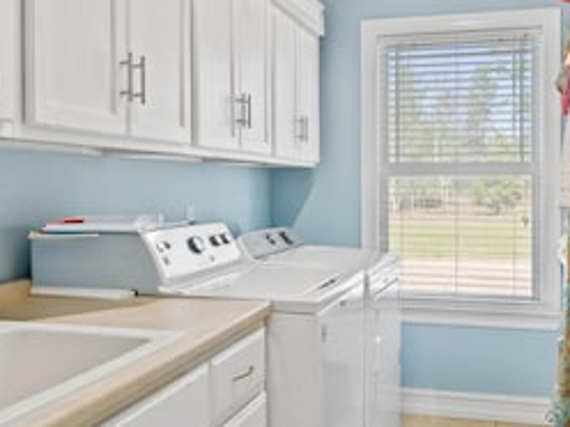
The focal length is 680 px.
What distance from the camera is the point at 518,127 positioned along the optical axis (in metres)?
3.51

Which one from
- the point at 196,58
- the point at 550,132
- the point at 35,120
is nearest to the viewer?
the point at 35,120

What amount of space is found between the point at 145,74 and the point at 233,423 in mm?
1002

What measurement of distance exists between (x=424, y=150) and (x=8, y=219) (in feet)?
7.64

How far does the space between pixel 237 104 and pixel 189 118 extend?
407 mm

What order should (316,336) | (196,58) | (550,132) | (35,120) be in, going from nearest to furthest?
1. (35,120)
2. (316,336)
3. (196,58)
4. (550,132)

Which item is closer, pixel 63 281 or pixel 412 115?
pixel 63 281

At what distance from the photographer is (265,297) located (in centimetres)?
201

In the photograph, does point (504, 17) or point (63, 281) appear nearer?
point (63, 281)

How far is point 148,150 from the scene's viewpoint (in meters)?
2.08

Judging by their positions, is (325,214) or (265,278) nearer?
(265,278)

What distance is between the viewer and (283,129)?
311 cm

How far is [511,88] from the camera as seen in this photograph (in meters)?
3.52

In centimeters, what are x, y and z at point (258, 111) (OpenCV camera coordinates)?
(-10, -42, 282)

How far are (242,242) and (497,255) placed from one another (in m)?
1.43

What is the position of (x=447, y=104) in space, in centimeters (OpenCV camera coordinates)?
(88, -59, 365)

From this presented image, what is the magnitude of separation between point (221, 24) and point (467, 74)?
165cm

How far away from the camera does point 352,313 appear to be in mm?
2364

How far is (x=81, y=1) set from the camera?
172 centimetres

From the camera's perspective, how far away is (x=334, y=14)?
3759 mm

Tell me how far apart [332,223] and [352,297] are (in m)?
1.45

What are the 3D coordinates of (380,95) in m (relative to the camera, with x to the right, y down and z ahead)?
(0.53, -0.65, 3.72)

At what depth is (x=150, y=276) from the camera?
6.70ft
